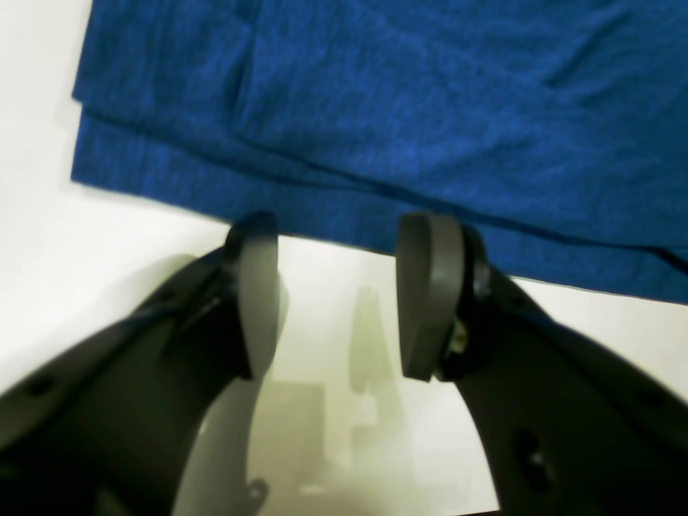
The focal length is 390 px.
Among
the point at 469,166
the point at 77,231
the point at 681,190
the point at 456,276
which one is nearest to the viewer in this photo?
the point at 456,276

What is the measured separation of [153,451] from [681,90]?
0.428m

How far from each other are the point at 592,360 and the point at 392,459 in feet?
0.484

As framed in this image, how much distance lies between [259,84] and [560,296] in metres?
0.208

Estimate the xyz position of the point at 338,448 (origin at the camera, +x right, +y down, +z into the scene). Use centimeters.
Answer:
(-0.2, 8.5, 17.3)

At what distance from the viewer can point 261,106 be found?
15.8cm

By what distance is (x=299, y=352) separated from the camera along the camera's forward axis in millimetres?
166

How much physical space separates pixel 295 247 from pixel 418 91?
100 millimetres

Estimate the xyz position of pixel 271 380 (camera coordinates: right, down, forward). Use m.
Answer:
(-0.030, 0.051, 0.161)

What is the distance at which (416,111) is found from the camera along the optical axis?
19.1cm

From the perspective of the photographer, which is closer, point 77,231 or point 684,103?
point 77,231

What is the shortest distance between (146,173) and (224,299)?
8.3cm

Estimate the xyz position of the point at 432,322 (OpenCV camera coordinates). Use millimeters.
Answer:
(20, 15, 88)

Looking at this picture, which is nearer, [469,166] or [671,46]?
[469,166]

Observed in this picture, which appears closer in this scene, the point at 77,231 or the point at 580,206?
the point at 77,231

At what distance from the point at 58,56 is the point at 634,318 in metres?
0.349

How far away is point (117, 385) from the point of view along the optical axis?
6.2cm

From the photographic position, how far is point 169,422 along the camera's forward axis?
0.252 feet

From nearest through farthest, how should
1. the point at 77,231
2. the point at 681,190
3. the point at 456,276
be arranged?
the point at 456,276, the point at 77,231, the point at 681,190

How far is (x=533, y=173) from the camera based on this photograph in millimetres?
227

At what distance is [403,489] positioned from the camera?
0.187 m

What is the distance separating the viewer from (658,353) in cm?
28.2

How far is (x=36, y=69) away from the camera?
0.420 ft
